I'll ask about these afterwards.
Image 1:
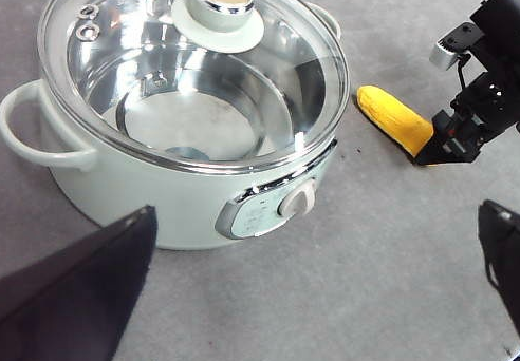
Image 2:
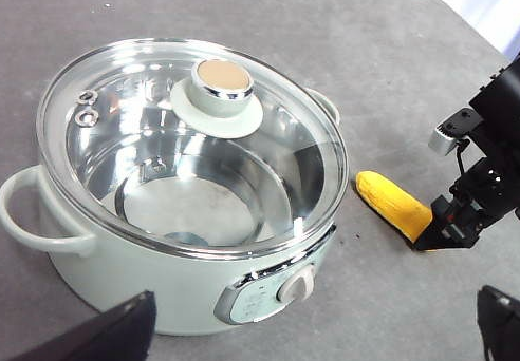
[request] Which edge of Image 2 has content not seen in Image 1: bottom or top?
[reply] top
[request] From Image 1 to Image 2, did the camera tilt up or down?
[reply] up
